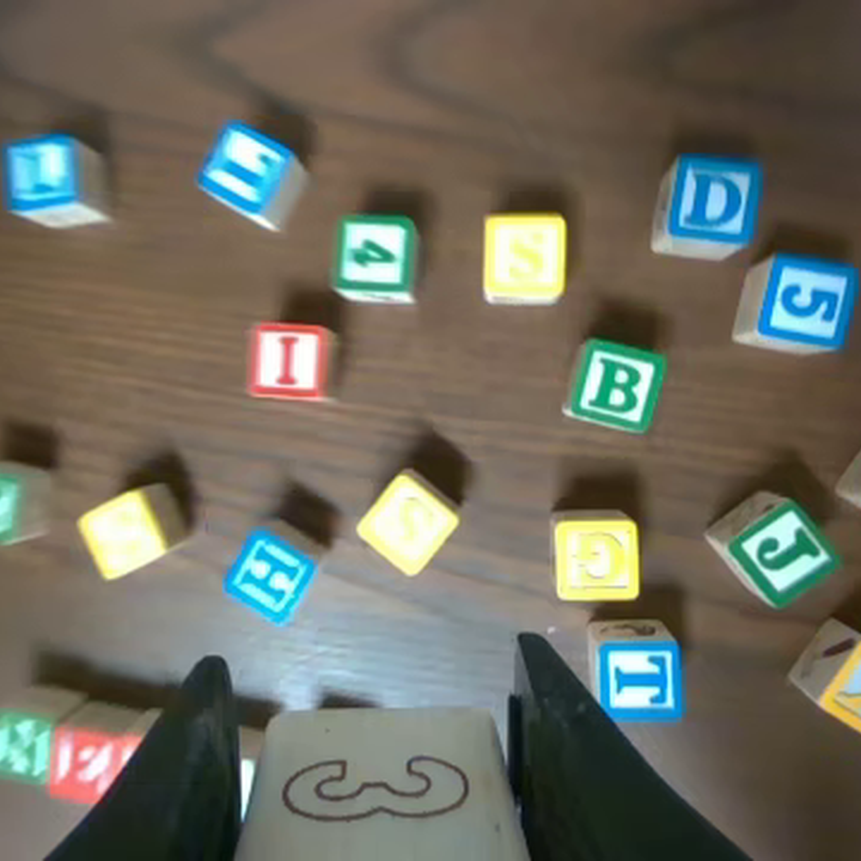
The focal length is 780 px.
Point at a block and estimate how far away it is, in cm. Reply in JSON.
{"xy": [852, 678], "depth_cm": 28.1}
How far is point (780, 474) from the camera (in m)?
0.312
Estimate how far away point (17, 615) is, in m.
0.373
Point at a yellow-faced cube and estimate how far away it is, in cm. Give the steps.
Position in the image: (407, 524)
Endpoints: (382, 556), (435, 490)
Size in the image = sqrt((435 - 382)^2 + (556 - 490)^2) = 85 px
Physical size ≈ 3.4 cm
Depth = focal length * physical size / size in the image = 780 * 3.4 / 85 = 31.2 cm
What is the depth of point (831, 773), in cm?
31.2
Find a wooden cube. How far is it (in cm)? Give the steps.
Position in the image: (381, 778)
Endpoints: (257, 784), (508, 784)
Size in the image = 508 - 257 = 251 px
Physical size ≈ 2.7 cm
Depth = focal length * physical size / size in the image = 780 * 2.7 / 251 = 8.4 cm
